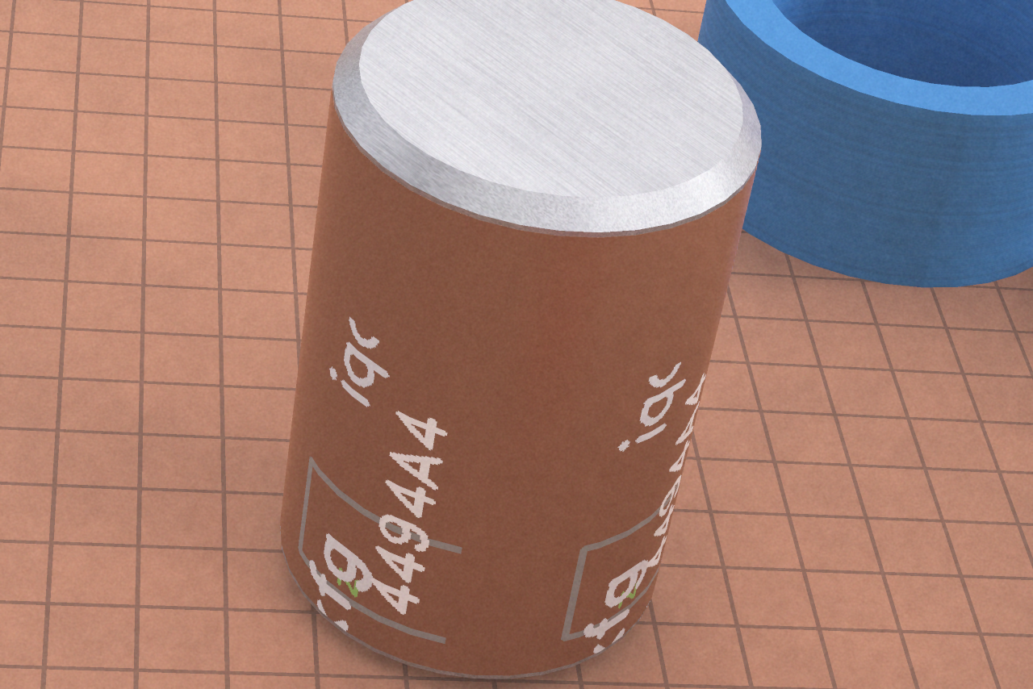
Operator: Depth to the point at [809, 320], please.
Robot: 58.7 centimetres, roughly.
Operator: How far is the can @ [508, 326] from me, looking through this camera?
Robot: Its depth is about 42.8 centimetres.
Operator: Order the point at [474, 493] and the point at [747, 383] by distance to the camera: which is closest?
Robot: The point at [474, 493], I think.
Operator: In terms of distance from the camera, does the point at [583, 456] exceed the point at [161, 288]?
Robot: No
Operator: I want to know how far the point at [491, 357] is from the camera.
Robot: Depth: 43.2 centimetres.
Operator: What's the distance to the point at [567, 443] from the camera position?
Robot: About 44.5 centimetres from the camera.
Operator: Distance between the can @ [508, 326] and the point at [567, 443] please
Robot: Looks like 2.8 centimetres.
